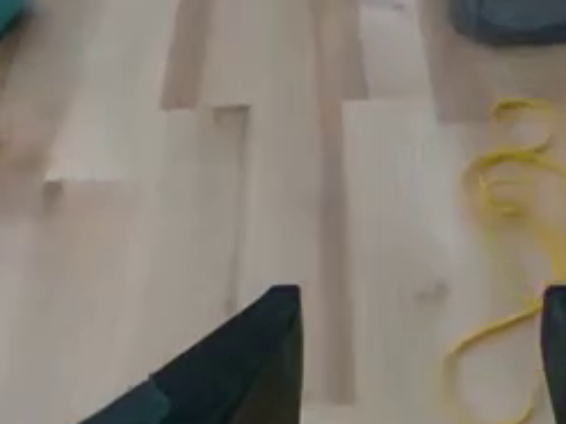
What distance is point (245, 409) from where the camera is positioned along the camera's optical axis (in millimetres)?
74

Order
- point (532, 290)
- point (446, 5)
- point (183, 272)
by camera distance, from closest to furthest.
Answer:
point (532, 290), point (183, 272), point (446, 5)

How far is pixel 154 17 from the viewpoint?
40.8 cm

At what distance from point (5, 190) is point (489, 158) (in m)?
0.211

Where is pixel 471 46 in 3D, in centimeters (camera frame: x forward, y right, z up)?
(37.1, 9.7, 8.5)

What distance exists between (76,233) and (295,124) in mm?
107

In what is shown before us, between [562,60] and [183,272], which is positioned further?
[562,60]

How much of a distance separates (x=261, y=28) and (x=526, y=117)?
14.8cm

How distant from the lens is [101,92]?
37.0 centimetres

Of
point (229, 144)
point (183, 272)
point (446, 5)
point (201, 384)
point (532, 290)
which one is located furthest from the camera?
point (446, 5)

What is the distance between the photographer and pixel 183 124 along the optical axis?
1.149 ft

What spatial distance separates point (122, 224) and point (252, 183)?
0.056m

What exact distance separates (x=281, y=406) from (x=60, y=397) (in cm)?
19.6

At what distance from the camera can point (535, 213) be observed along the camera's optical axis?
29.8 centimetres

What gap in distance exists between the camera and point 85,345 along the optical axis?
10.98 inches

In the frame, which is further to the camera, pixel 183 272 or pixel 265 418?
pixel 183 272

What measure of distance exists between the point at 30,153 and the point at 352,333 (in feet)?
0.568

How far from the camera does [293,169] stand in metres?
0.326

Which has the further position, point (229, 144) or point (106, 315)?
point (229, 144)

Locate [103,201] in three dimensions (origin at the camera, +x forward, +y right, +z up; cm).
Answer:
(32.3, -7.5, 0.5)

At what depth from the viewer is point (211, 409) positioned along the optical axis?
0.230 feet

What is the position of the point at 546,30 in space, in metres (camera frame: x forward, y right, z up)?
(0.358, 0.133, 0.091)

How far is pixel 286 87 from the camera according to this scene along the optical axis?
361 millimetres
